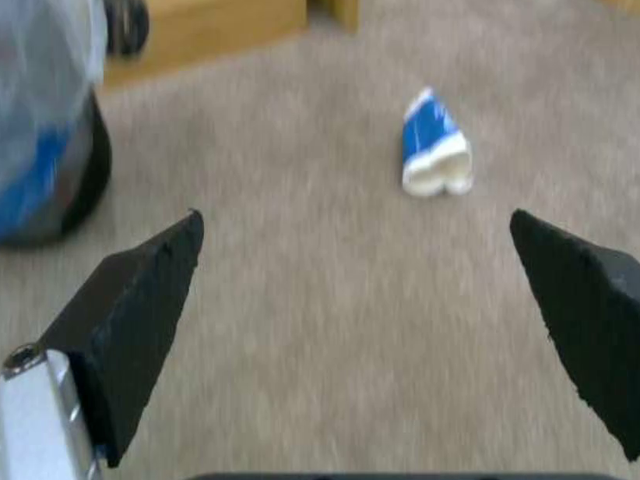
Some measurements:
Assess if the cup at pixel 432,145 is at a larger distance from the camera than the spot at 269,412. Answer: Yep.
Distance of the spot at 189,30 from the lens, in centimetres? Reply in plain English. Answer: The spot at 189,30 has a depth from the camera of 70.5cm.
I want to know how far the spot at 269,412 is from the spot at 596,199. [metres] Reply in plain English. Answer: The estimated distance from the spot at 596,199 to the spot at 269,412 is 0.538m.
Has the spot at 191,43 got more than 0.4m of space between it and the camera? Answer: Yep.
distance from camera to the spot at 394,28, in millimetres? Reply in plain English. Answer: The distance from the camera to the spot at 394,28 is 883mm.
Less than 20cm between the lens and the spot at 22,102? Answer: Nope.
